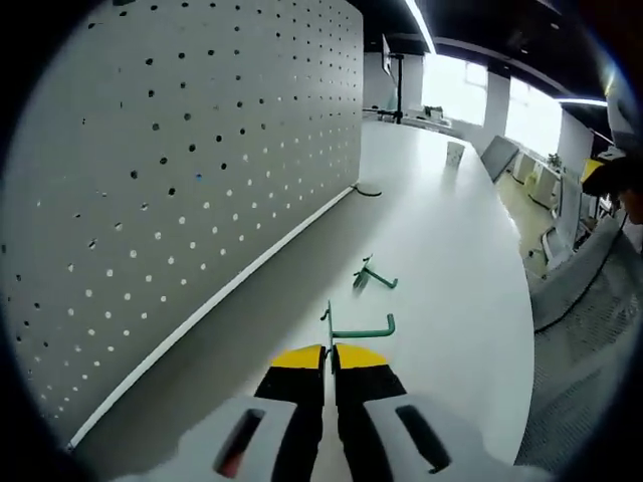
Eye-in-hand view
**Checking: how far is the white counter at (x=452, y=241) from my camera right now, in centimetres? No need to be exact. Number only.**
28

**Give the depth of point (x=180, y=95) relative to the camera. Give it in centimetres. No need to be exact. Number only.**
9

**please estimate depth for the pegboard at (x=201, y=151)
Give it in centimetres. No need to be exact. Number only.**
13

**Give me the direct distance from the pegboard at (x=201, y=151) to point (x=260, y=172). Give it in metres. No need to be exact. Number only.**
0.07

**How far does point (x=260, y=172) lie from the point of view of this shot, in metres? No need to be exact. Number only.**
0.20

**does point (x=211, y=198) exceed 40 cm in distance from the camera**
nope

